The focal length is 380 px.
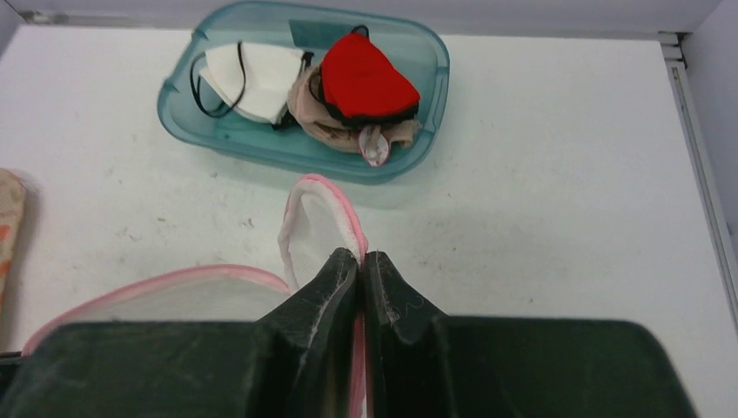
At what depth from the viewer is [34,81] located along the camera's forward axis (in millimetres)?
630

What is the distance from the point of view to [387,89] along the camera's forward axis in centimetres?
49.0

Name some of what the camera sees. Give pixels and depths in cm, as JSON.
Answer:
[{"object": "teal tub", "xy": [435, 87], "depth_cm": 47.3}, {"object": "red garment", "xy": [365, 78], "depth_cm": 48.7}]

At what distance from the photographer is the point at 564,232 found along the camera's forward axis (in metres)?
0.473

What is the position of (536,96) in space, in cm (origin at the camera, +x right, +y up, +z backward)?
(25.2, 16.6, -55.5)

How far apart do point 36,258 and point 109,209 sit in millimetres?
109

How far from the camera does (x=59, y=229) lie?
52.0 centimetres

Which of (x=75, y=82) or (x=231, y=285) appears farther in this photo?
(x=75, y=82)

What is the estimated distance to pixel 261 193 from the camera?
521mm

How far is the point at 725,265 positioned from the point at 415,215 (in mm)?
373

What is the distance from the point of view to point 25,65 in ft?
2.120

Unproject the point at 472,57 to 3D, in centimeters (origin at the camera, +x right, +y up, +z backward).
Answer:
(16.6, 23.6, -59.0)

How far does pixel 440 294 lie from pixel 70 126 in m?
0.617

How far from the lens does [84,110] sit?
0.600 metres

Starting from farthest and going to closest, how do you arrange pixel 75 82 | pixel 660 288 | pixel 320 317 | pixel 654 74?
pixel 75 82
pixel 654 74
pixel 660 288
pixel 320 317

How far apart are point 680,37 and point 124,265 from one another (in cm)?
89.9

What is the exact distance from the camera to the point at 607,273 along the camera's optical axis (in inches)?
17.71

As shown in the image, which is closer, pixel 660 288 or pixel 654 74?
pixel 660 288
